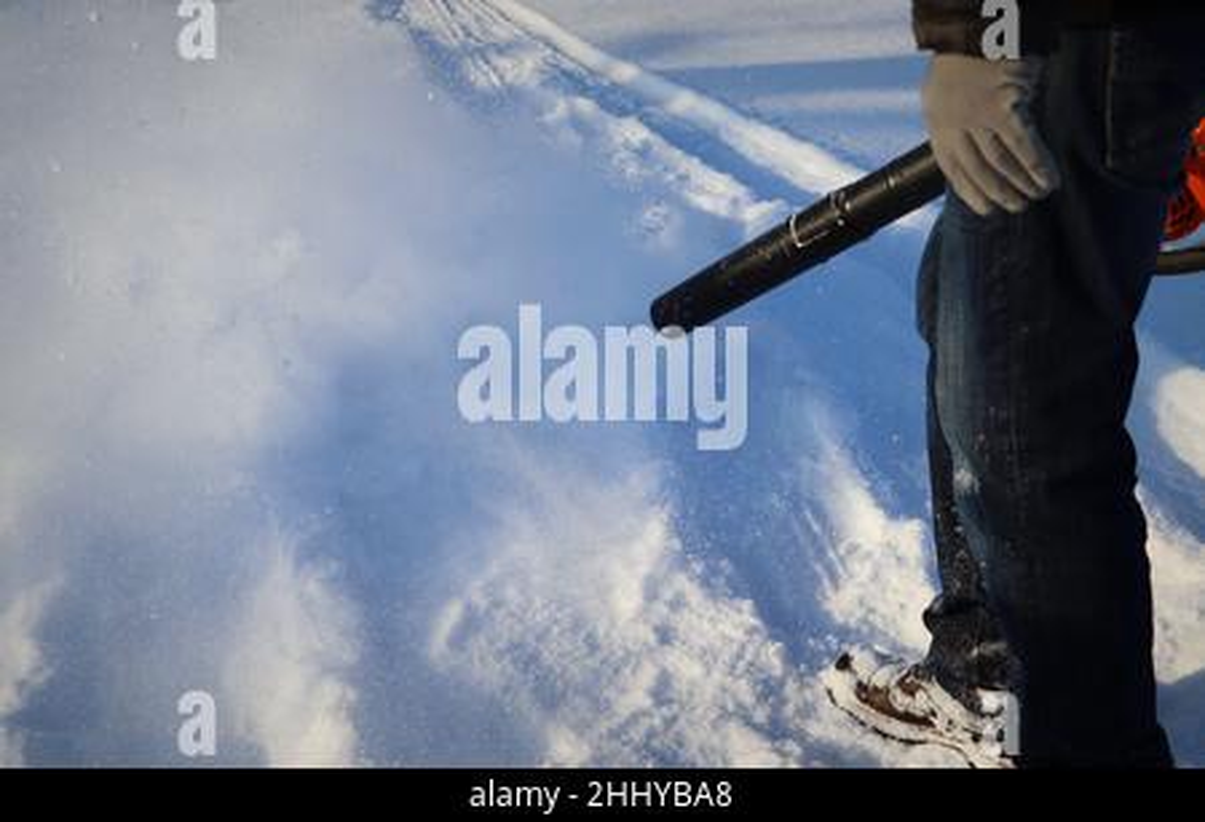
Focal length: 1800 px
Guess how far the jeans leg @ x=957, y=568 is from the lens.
about 2.46 m
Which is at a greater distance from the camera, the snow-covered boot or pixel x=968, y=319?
the snow-covered boot
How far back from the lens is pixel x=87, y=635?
about 2.78 m
